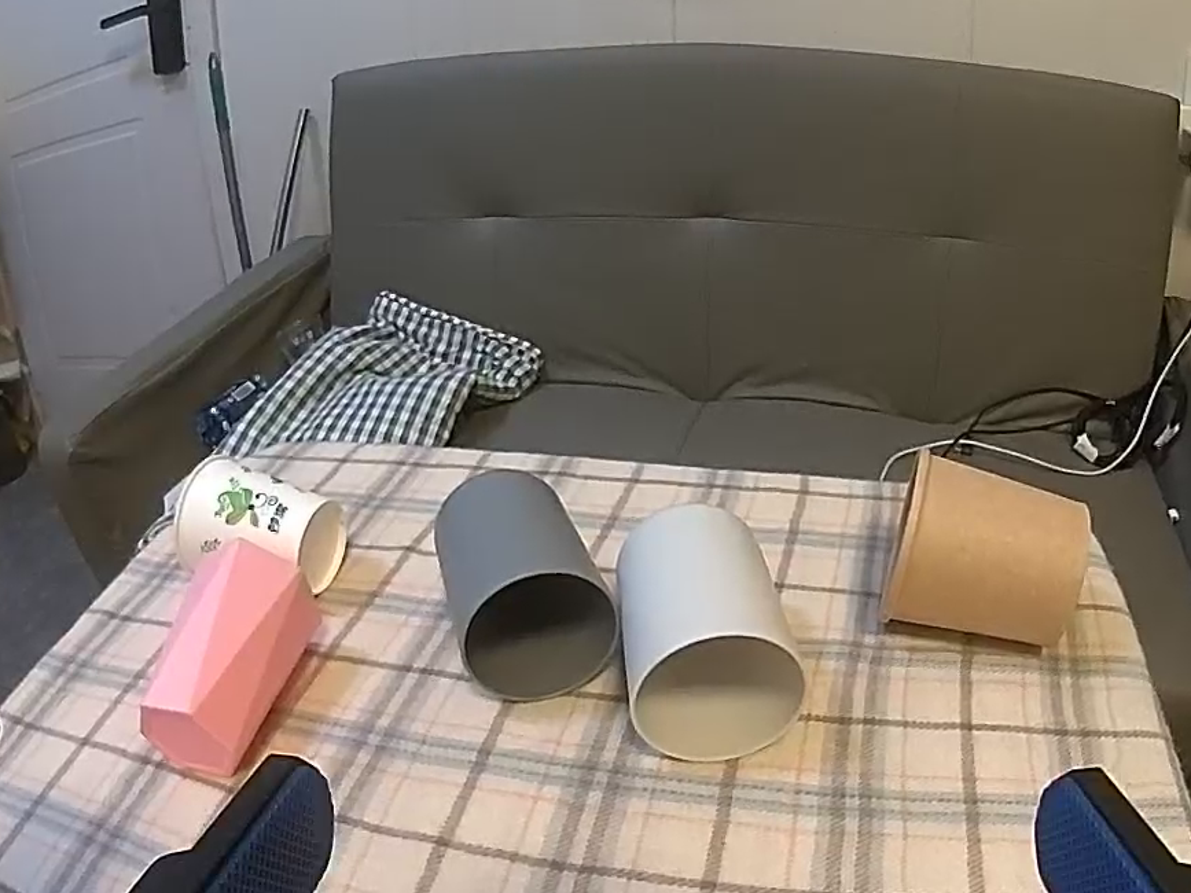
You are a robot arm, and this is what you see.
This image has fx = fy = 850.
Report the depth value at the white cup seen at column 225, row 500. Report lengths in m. Roughly 0.395m.
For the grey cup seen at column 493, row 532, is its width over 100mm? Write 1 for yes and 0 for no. 0
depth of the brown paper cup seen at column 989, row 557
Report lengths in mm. Approximately 354mm.
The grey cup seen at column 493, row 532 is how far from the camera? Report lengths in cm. Depth: 36.2cm.
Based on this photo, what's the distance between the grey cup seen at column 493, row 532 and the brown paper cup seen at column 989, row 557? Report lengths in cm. They're about 21.7cm apart.
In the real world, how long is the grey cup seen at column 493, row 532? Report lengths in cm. Roughly 10.9cm.
